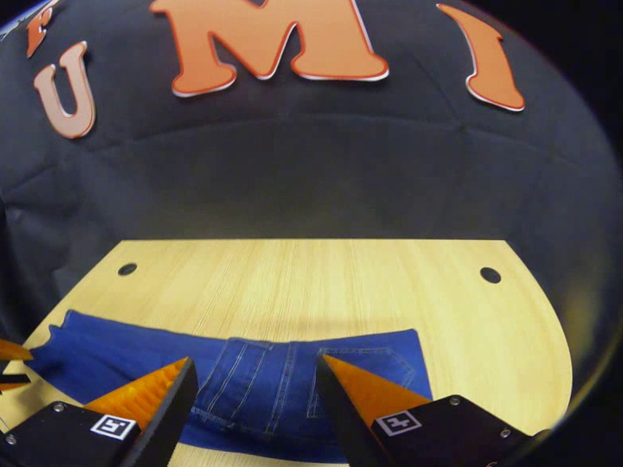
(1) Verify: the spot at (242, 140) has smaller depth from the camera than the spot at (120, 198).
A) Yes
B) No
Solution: A) Yes
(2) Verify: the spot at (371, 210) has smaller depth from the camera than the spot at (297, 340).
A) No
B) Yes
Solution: A) No
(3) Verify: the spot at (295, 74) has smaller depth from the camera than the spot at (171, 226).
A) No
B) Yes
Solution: B) Yes
